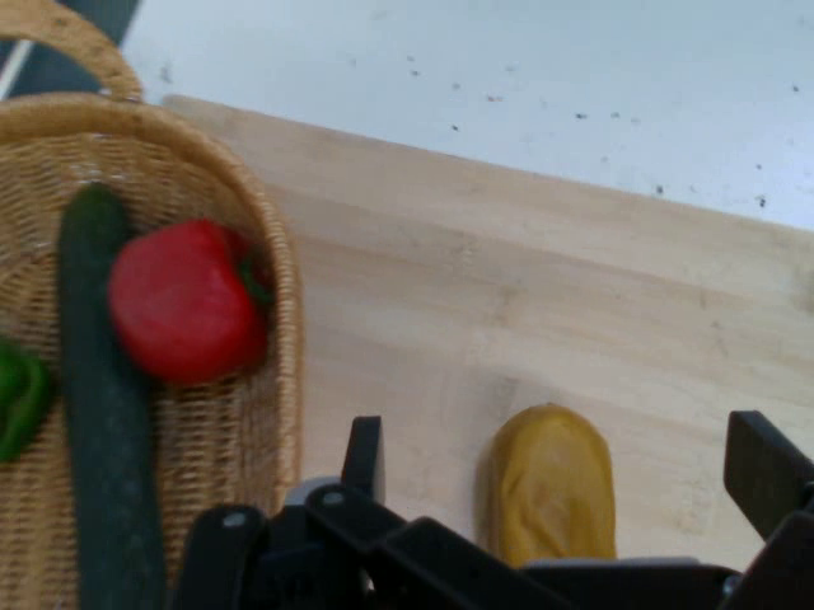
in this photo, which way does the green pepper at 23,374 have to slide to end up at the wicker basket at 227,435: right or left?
right

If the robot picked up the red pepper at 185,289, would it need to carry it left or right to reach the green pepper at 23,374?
left

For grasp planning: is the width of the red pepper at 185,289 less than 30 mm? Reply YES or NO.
NO

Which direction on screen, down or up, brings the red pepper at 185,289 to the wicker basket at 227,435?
down

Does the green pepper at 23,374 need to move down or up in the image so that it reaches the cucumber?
down

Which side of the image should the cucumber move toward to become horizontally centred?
right

